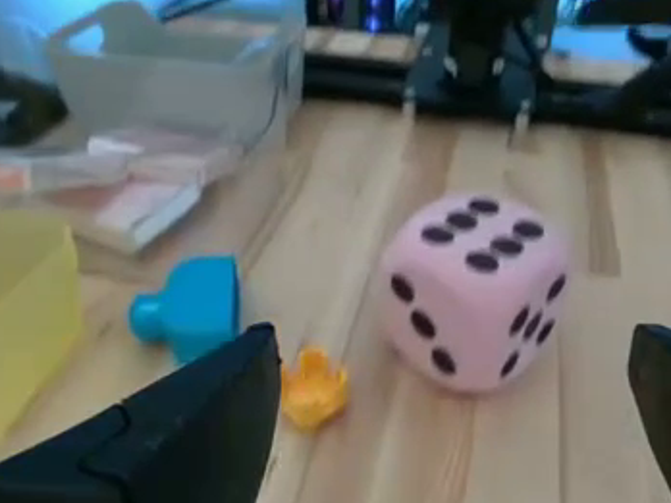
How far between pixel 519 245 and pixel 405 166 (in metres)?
0.228

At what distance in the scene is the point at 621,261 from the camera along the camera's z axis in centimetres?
41.7

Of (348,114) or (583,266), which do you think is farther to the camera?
(348,114)

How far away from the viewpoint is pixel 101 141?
0.474m

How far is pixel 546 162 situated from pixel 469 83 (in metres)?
0.115

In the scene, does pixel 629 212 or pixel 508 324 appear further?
pixel 629 212

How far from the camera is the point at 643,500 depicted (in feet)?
0.922

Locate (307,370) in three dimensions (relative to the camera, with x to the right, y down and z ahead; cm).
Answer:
(-1.4, 6.2, 33.0)

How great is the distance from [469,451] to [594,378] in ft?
0.296

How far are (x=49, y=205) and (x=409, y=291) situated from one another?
0.249 meters

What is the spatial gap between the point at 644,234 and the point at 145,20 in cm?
49.7

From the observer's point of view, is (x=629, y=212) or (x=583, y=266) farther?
(x=629, y=212)

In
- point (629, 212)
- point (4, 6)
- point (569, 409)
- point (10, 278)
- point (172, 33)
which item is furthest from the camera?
point (4, 6)

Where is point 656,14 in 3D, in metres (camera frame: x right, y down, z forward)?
(0.127, -0.094, 0.232)

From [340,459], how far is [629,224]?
0.288m

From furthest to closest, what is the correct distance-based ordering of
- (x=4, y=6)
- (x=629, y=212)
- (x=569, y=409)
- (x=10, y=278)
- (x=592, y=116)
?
(x=4, y=6), (x=592, y=116), (x=629, y=212), (x=10, y=278), (x=569, y=409)

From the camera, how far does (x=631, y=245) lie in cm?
43.0

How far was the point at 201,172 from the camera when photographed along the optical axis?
0.459 meters

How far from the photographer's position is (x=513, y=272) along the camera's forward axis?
0.294 meters

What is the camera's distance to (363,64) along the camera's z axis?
654 mm

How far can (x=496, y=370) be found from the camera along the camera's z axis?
31.2 cm

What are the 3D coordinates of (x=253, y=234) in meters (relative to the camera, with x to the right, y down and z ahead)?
(-0.057, -0.012, 0.455)

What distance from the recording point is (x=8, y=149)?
0.544 m
